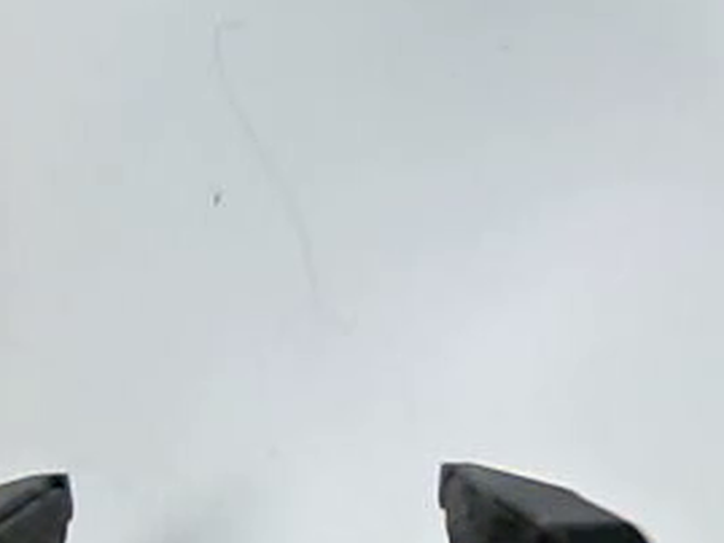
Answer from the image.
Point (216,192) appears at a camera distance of 6 inches.
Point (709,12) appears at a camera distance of 12 inches.
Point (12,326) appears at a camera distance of 4 inches.
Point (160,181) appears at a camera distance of 6 inches.
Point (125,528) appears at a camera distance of 4 inches.
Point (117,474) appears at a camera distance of 4 inches.
